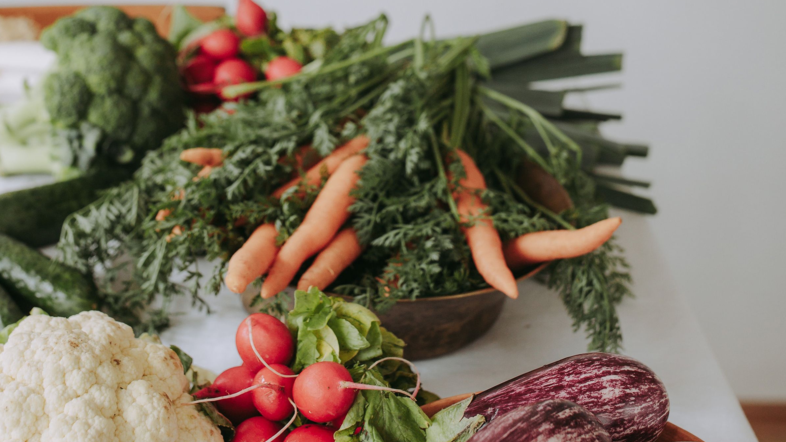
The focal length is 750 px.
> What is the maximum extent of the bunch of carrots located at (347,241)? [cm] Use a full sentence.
Measured end to end, the bunch of carrots located at (347,241) is approximately 35.6 cm.
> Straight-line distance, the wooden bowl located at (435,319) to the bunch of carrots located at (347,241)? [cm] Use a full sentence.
Measured in 3D, the distance from the wooden bowl located at (435,319) to the bunch of carrots located at (347,241) is 9.6 cm.
